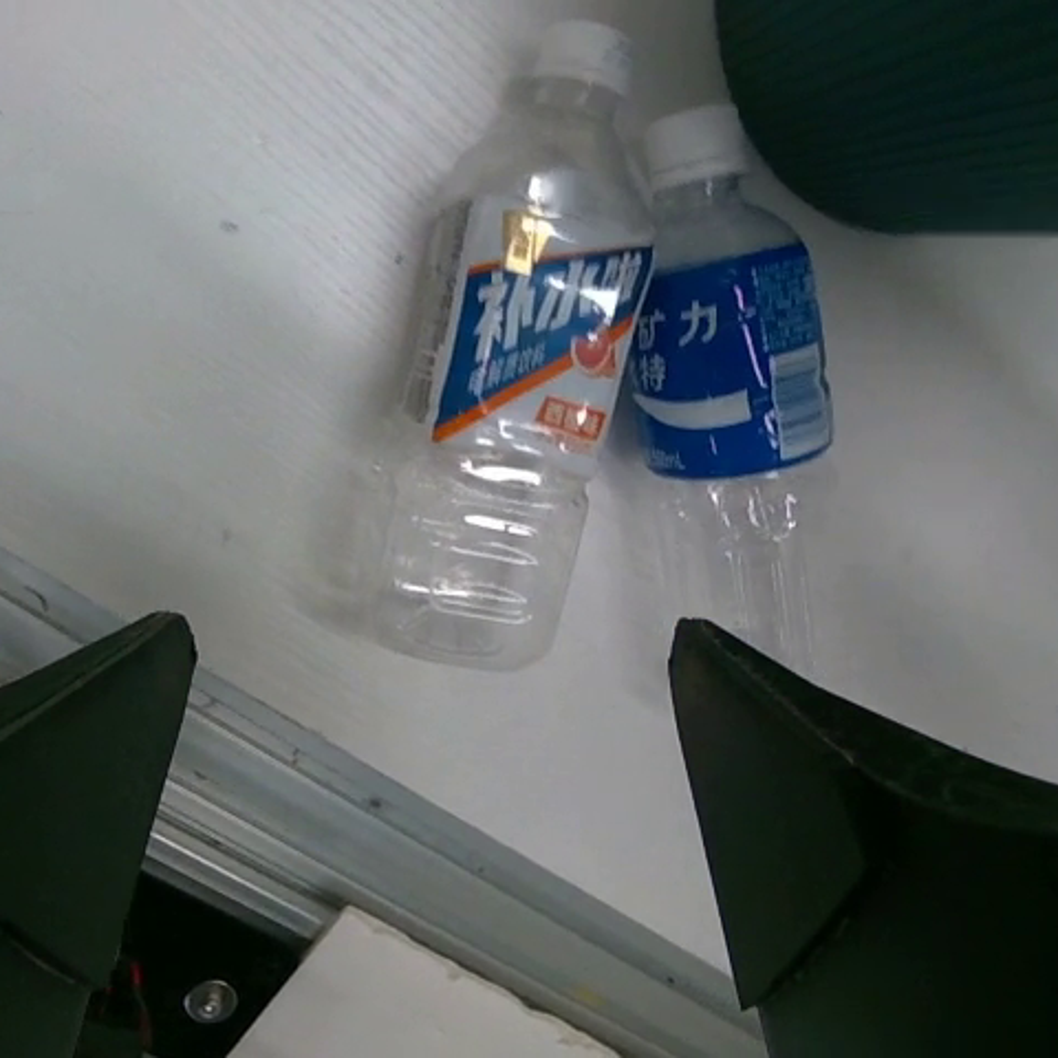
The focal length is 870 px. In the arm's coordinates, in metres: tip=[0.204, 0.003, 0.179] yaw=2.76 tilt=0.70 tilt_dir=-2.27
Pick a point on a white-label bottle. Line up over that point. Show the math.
White-label bottle: pixel (508, 419)
Going straight down, the gripper lands at: (328, 479)
Gap right in the picture ≈ 0.047 m
Gap up in the picture ≈ 0.026 m
Picture right, in the arm's axes = (cos(yaw), sin(yaw)) = (cos(2.76), sin(2.76)) = (-0.928, 0.372)
Picture up, in the arm's axes = (-sin(yaw), cos(yaw)) = (-0.372, -0.928)
Move = gap right × picture right + gap up × picture up = 0.047 × (-0.928, 0.372) + 0.026 × (-0.372, -0.928) = (-0.053, -0.007) m
Goal = tip + move = (0.204, 0.003) + (-0.053, -0.007) = (0.151, -0.004) m
Length of the move = √((-0.053)² + (-0.007)²) = 0.053 m
Already lined up (within 0.02 m)? 0.053 ≥ 0.02, so no
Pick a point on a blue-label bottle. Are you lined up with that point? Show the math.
Blue-label bottle: pixel (728, 375)
Going straight down, the gripper lands at: (328, 479)
Gap right in the picture ≈ 0.121 m
Gap up in the picture ≈ 0.038 m
Picture right, in the arm's axes = (cos(yaw), sin(yaw)) = (cos(2.76), sin(2.76)) = (-0.928, 0.372)
Picture up, in the arm's axes = (-sin(yaw), cos(yaw)) = (-0.372, -0.928)
Move = gap right × picture right + gap up × picture up = 0.121 × (-0.928, 0.372) + 0.038 × (-0.372, -0.928) = (-0.126, 0.010) m
Goal = tip + move = (0.204, 0.003) + (-0.126, 0.010) = (0.078, 0.013) m
Length of the move = √((-0.126)² + 0.010²) = 0.126 m
Lined up (within 0.02 m)? 0.126 ≥ 0.02, so no
